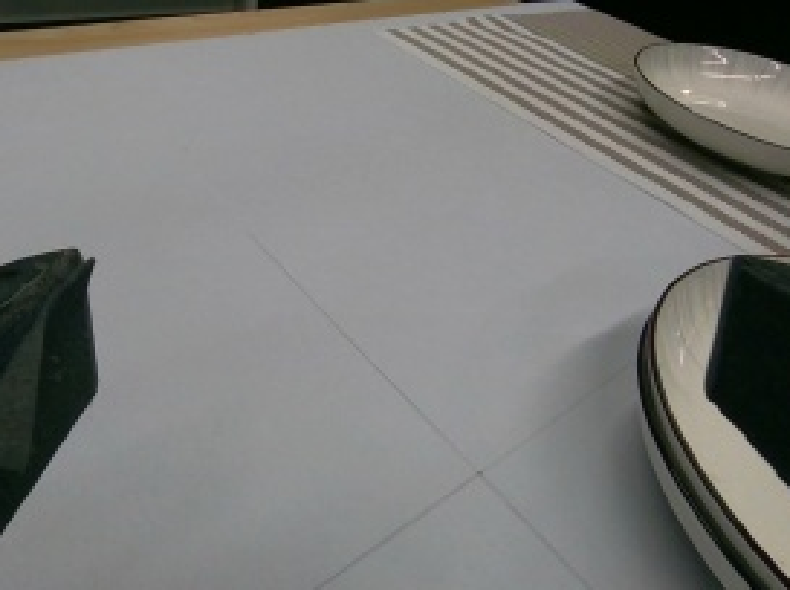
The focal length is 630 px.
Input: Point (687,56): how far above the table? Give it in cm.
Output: 2.9
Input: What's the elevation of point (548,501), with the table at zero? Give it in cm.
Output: 0.0
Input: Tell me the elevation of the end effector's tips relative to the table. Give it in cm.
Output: 9.6
